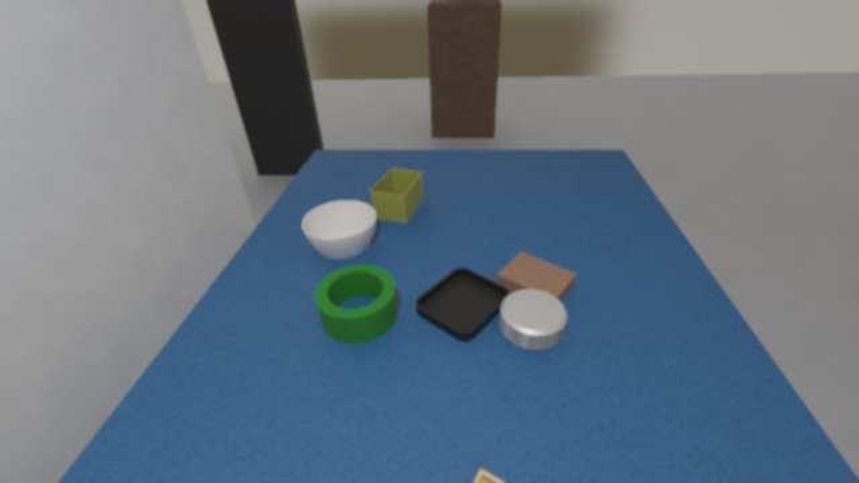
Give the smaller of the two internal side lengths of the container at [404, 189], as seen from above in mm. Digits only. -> 67
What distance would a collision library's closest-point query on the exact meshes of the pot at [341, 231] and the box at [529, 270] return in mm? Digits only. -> 223
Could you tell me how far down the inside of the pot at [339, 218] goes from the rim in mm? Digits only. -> 49
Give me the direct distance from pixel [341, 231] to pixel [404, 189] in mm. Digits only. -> 173
